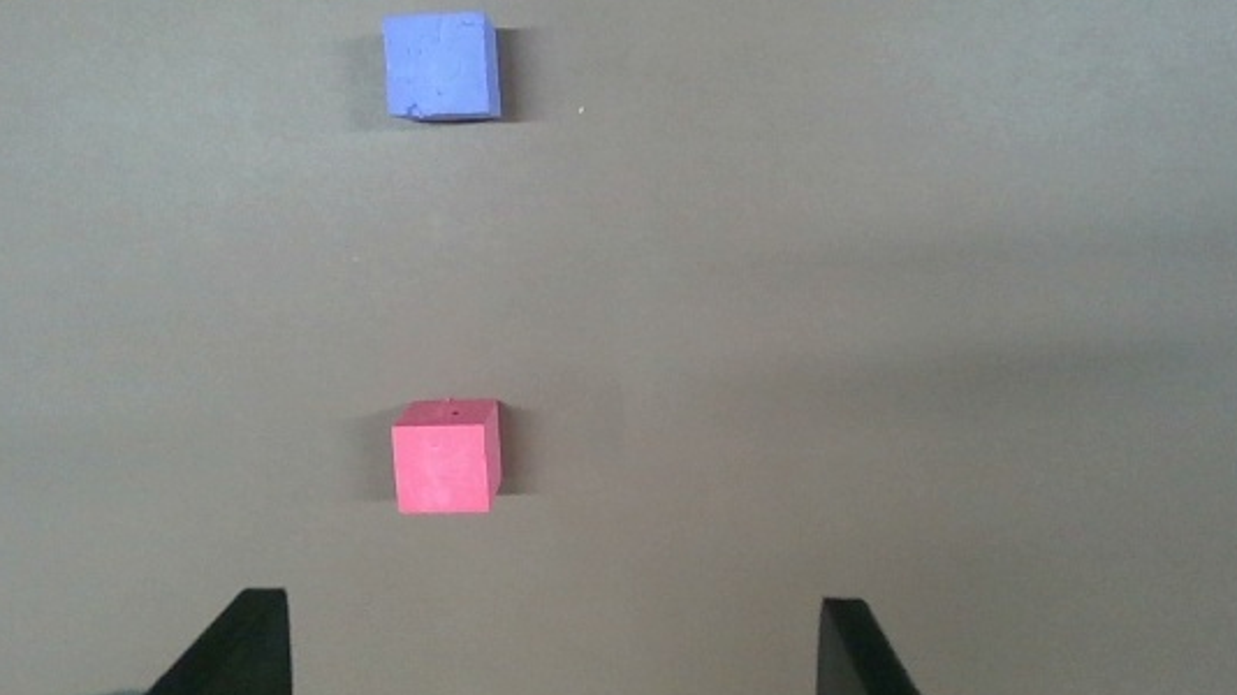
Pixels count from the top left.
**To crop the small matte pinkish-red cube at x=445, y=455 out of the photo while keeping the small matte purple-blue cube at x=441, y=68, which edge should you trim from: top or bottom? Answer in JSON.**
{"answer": "bottom"}

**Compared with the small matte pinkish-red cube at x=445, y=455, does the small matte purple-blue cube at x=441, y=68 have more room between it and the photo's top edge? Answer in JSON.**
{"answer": "no"}

